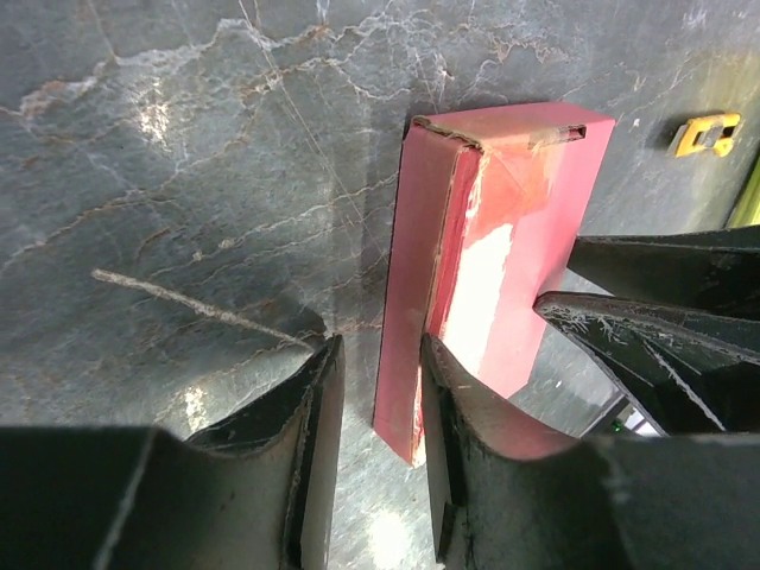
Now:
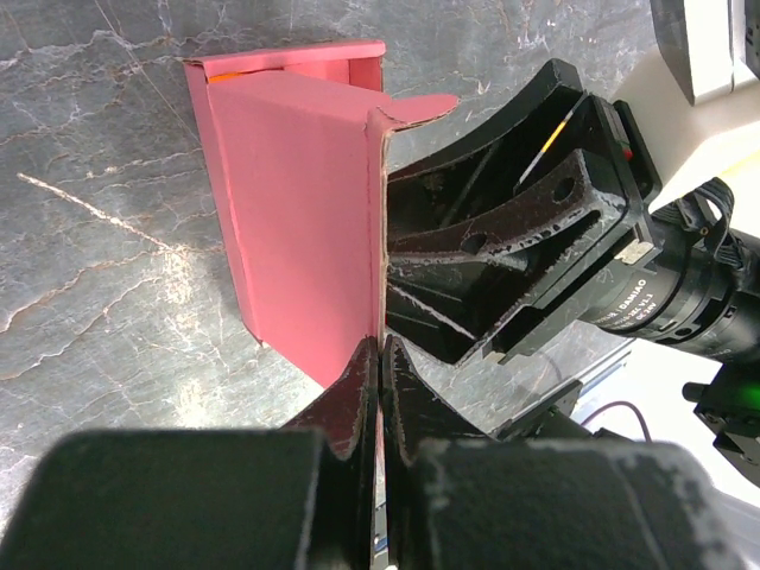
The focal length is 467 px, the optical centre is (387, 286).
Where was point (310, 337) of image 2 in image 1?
hidden
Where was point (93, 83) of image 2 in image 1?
[211, 111]
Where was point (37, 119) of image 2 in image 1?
[125, 179]
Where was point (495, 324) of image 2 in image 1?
moved
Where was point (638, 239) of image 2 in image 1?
out of view
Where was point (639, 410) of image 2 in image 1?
hidden
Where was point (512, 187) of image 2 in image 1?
out of view
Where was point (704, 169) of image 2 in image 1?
out of view
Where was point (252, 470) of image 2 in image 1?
on the gripper
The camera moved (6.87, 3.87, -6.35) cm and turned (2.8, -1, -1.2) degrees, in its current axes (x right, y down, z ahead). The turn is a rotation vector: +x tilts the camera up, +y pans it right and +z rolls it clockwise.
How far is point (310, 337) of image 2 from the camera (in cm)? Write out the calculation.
In image 1: hidden, so can't triangulate
Depth by eye ≈ 18.8 cm
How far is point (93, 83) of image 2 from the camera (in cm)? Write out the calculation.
In image 1: (211, 111)
Lens distortion: small
Without the rotation = (211, 111) rotated by (-2.8, 1, 1.2) degrees = (227, 134)
Disparity in x = 227 - 93 = 134 px
Pixels from centre = 227 - 387 = -160 px
Depth = (focal length · move right - pixels from centre · move ahead) / disparity = (467 · 6.87 - (-160) · (-6.35)) / 134 = (3208.29 - 1016) / 134 = 2192.29 / 134 = 16.4 cm
